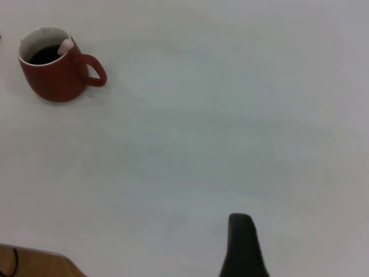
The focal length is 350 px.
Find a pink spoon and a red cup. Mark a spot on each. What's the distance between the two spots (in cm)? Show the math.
Pink spoon: at (67, 45), depth ≈ 52.3 cm
Red cup: at (54, 77), depth ≈ 53.9 cm
Offset in the image plane ≈ 5.0 cm
Depth offset = 53.9 − 52.3 = 1.6 cm
Straight-line distance = √(offset in the image plane² + depth offset²) = √(5.0² + 1.6²) = 5.2 cm
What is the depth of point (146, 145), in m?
0.549
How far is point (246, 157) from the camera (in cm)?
53.6
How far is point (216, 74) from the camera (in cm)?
61.8
